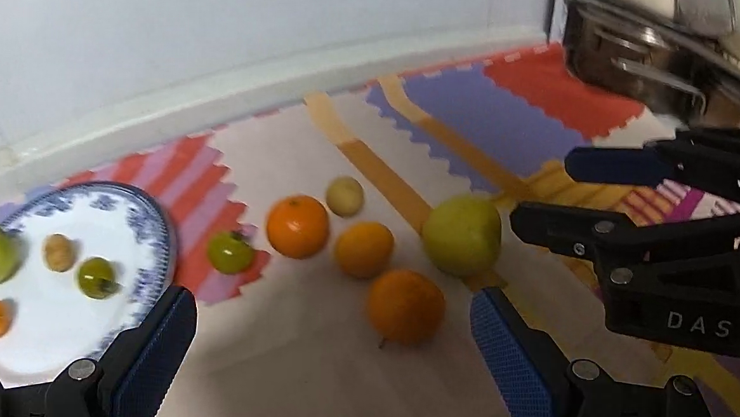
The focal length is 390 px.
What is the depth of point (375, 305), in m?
0.188
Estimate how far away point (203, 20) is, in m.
0.319
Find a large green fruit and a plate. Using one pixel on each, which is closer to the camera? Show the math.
Large green fruit: pixel (462, 227), depth ≈ 20.7 cm
Plate: pixel (113, 222), depth ≈ 27.2 cm
Depths: 20.7 < 27.2
Answer: large green fruit
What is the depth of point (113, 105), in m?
0.321
